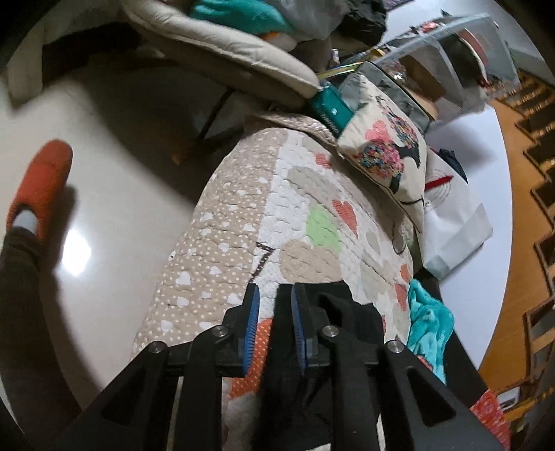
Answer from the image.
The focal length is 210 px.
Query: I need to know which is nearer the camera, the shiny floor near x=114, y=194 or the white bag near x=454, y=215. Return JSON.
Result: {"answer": "shiny floor"}
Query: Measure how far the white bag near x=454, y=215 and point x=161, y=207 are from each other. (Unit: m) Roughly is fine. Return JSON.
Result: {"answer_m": 0.94}
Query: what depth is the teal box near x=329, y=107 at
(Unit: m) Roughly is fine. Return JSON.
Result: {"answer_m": 0.45}
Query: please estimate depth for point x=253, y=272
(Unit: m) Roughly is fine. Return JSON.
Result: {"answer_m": 0.23}
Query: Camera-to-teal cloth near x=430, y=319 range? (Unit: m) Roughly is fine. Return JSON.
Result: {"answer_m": 0.46}
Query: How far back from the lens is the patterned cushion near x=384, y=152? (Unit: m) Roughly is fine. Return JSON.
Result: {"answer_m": 0.43}
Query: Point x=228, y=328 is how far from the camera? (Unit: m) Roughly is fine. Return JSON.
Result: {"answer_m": 0.08}
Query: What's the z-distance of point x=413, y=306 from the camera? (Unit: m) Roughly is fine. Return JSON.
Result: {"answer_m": 0.53}
